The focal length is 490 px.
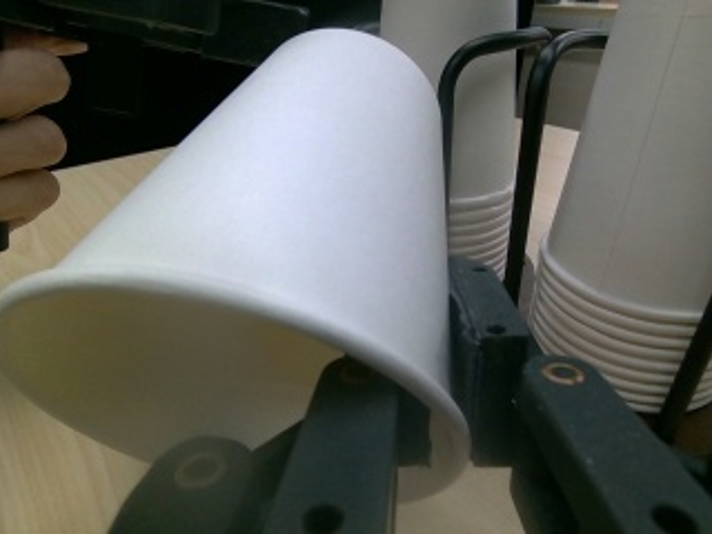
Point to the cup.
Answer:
[285,245]

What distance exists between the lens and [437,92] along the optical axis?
194mm

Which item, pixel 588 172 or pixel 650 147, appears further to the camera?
pixel 588 172

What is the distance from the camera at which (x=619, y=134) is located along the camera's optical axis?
0.14m

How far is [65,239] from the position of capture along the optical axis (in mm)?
333

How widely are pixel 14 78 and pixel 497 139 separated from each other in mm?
174

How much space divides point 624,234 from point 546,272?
0.04m

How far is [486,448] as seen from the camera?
2.74 inches

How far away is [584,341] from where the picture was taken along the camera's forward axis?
16.5 cm

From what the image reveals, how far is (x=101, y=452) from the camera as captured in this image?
0.18m

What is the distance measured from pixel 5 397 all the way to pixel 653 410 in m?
0.25

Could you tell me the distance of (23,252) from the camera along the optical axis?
1.044ft

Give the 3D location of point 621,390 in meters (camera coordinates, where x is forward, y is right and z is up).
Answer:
(0.163, 0.093, -0.043)

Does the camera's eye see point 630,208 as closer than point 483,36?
Yes

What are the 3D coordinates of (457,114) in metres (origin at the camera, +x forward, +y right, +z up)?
(0.190, 0.041, 0.061)

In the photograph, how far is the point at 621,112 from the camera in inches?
5.48

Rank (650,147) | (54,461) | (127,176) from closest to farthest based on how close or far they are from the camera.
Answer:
1. (650,147)
2. (54,461)
3. (127,176)

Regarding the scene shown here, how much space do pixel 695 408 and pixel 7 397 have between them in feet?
0.88
